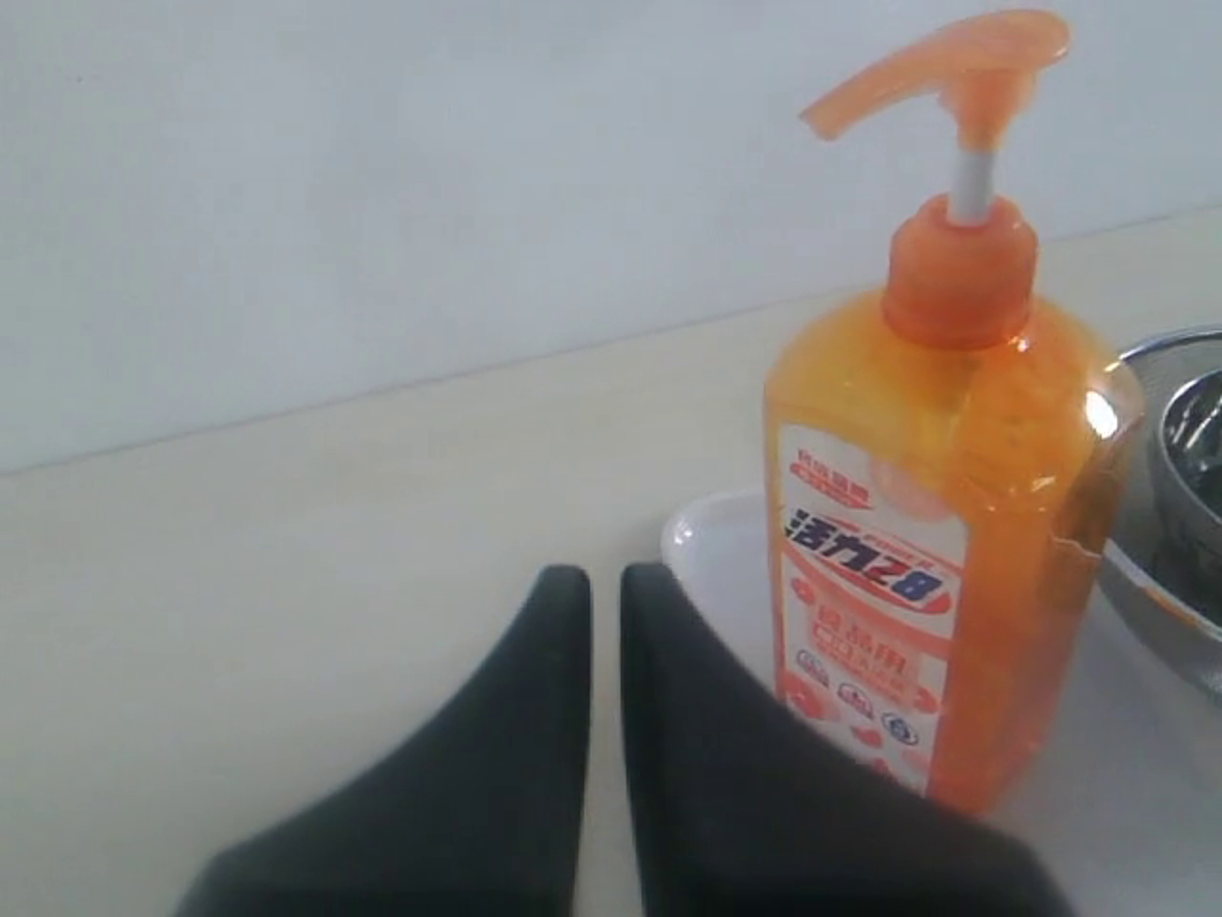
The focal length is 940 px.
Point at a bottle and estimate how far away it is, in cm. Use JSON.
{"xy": [951, 425], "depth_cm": 24.3}
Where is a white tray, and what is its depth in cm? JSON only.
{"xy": [1117, 803], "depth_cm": 38.1}
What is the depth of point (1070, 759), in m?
0.397
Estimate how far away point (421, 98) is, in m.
0.528
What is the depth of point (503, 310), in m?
0.630
